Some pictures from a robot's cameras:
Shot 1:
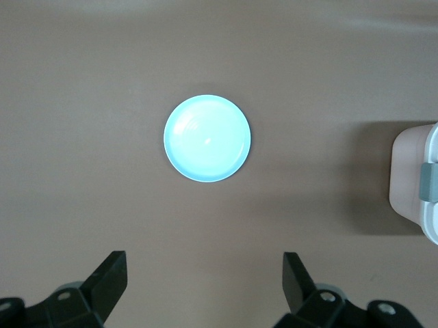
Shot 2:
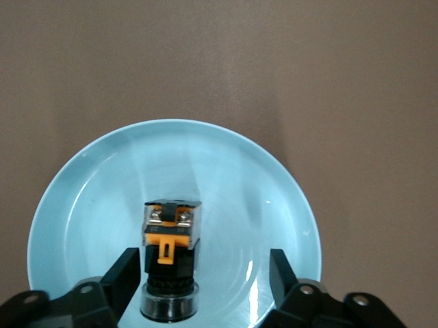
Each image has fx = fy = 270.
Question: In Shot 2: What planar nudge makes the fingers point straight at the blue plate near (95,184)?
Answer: left: 73 millimetres and up: 49 millimetres

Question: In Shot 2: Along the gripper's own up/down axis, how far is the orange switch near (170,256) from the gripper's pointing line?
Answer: up: 12 millimetres

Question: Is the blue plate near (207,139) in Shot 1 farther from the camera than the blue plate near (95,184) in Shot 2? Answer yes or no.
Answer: yes

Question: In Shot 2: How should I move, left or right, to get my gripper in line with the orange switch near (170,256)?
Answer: left

